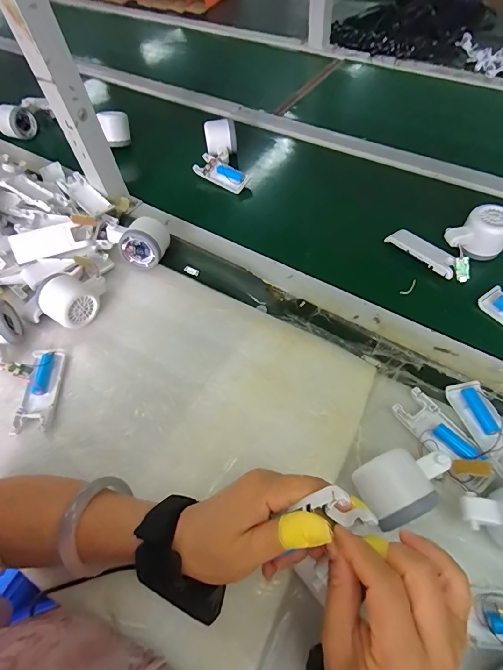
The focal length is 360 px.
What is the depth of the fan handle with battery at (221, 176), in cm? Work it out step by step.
Opposite edges: (194, 164), (243, 189)
Actual span ≈ 9.7 cm
Span in pixels = √((243 - 194)² + (189 - 164)²) = 55 px
Distance from the camera = focal length × actual span / span in pixels = 360 × 9.7 / 55 = 63.5 cm
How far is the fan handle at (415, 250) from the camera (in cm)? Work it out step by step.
Opposite edges: (387, 236), (453, 276)
Actual span ≈ 10.8 cm
Span in pixels = √((453 - 387)² + (276 - 236)²) = 77 px
Distance from the camera = focal length × actual span / span in pixels = 360 × 10.8 / 77 = 50.5 cm
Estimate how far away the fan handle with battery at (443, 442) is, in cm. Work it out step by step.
Opposite edges: (396, 404), (483, 492)
Actual span ≈ 12.3 cm
Span in pixels = √((483 - 396)² + (492 - 404)²) = 124 px
Distance from the camera = focal length × actual span / span in pixels = 360 × 12.3 / 124 = 35.7 cm
